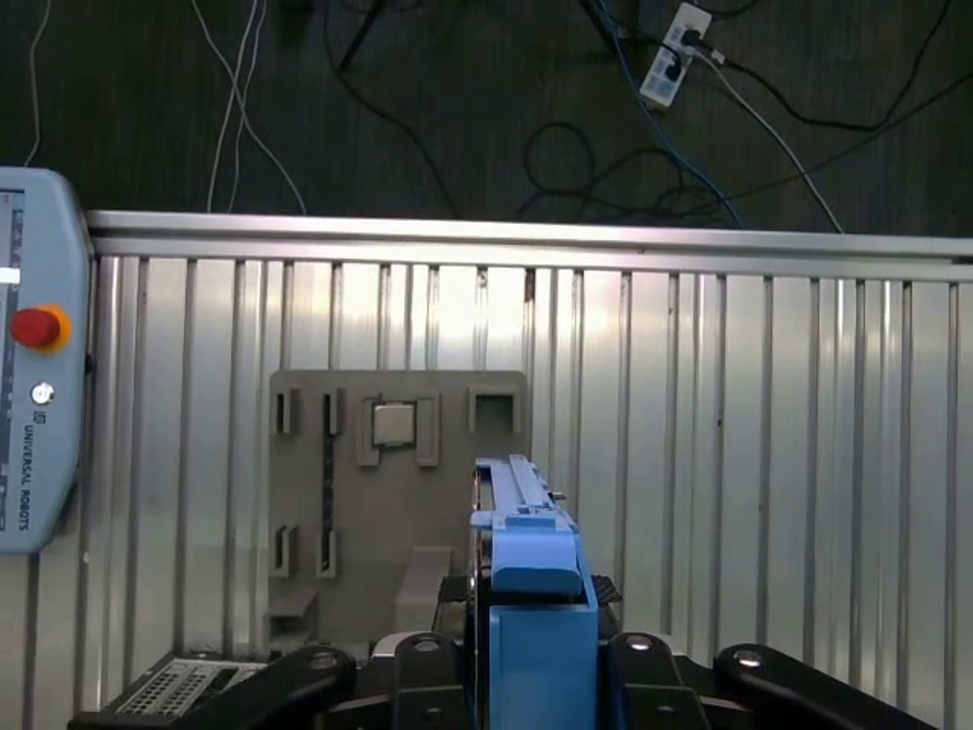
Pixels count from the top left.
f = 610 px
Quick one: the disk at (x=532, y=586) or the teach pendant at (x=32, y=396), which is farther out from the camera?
The farther one is the teach pendant.
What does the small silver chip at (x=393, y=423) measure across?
3.2 cm wide.
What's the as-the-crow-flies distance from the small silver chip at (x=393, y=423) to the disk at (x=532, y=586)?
Around 36.7 cm.
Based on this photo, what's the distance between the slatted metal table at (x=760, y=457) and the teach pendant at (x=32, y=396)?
Close to 58.0 cm.
